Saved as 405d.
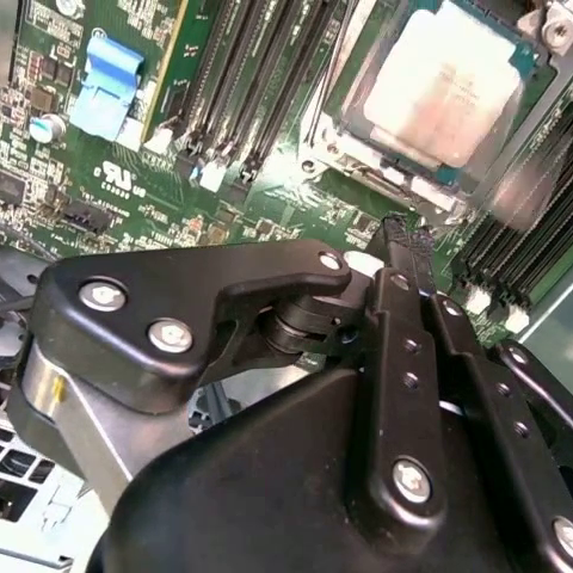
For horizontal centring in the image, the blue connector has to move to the right.
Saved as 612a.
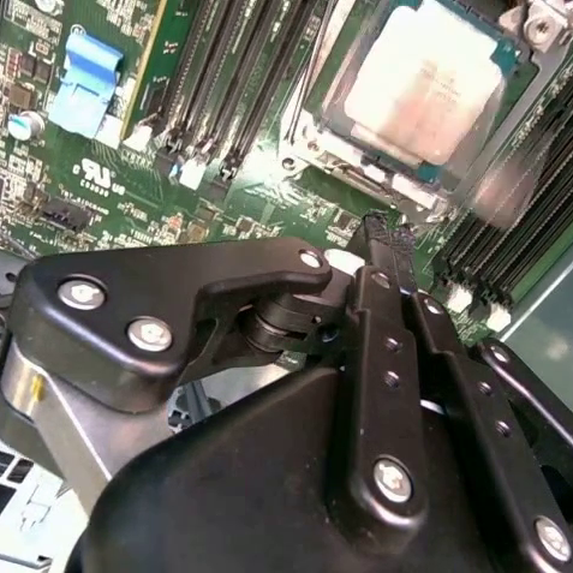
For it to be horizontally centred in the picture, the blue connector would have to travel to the right.
